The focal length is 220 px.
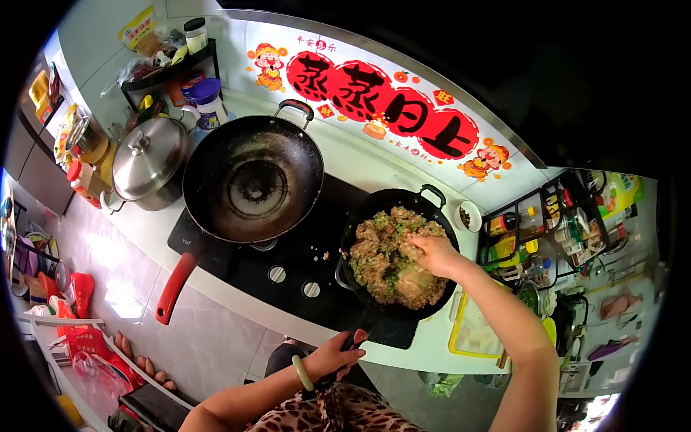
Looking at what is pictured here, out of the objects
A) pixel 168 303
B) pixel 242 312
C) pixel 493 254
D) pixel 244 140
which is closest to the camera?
pixel 168 303

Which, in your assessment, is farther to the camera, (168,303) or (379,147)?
(379,147)

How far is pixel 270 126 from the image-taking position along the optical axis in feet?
1.721

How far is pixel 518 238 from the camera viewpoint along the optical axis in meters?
0.518

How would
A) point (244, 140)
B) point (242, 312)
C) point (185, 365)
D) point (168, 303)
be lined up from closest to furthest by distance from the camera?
point (168, 303)
point (242, 312)
point (244, 140)
point (185, 365)

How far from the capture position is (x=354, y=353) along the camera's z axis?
0.347m

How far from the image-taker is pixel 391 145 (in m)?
0.650

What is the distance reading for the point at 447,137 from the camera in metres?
0.541

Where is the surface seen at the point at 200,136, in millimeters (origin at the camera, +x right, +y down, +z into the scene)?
(-446, -255, 594)

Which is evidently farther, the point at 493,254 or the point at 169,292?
the point at 493,254

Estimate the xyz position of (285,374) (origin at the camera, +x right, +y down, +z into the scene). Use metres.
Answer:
(-0.086, 0.271, 0.295)

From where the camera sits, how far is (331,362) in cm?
32.6

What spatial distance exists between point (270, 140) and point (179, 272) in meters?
0.398

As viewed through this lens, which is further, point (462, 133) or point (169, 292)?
point (462, 133)

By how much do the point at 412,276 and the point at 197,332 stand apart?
125.8 centimetres

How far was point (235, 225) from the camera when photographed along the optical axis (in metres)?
0.478

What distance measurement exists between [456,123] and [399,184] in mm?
280

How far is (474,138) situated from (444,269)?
38.9 cm

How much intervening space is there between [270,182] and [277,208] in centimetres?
6.9

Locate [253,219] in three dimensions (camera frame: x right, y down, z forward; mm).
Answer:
(-199, 11, 507)

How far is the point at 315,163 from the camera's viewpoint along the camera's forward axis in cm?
52.5

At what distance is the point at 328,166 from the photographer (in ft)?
2.202

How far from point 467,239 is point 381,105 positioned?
22.87 inches
